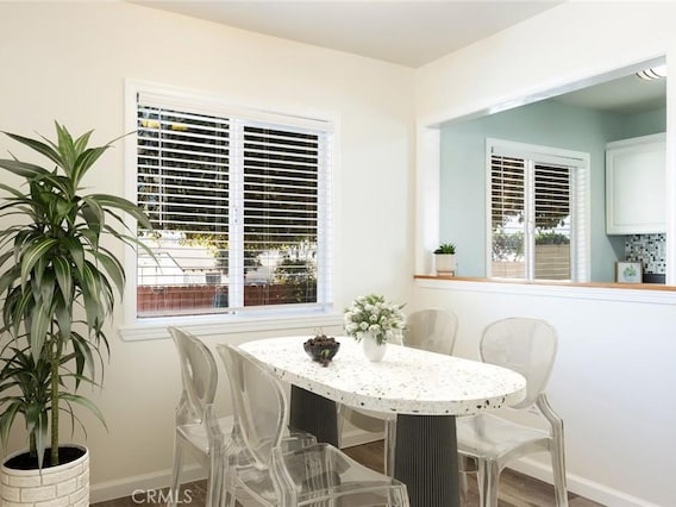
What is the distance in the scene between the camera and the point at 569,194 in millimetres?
5279

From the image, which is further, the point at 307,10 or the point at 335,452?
the point at 307,10

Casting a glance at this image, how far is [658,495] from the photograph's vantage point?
275 centimetres

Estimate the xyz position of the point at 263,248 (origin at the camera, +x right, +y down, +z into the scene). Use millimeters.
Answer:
(-483, -35, 3601)

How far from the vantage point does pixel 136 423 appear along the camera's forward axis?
3.08 meters

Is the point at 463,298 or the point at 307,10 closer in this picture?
the point at 307,10

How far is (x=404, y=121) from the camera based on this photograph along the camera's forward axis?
4.16m

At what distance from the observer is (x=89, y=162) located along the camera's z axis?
7.53 ft

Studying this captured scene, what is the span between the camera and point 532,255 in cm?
496

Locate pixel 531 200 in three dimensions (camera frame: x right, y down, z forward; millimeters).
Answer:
(1706, -467, 4960)

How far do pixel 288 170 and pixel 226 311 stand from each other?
101 centimetres

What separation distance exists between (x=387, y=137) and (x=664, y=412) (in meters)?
2.43

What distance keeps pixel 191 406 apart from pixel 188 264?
106 centimetres

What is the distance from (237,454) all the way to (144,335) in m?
1.18

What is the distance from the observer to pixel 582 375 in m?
3.09

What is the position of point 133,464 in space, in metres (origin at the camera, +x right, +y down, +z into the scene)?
(-1.13, 1.17, 3.07)

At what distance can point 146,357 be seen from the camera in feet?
10.2

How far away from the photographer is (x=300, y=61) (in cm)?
369

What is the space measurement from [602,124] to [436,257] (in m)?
2.62

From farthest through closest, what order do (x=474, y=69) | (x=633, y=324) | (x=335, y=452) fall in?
(x=474, y=69)
(x=633, y=324)
(x=335, y=452)

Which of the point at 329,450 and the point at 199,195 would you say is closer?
the point at 329,450

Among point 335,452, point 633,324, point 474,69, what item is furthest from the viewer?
point 474,69

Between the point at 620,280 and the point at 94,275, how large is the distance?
4952mm
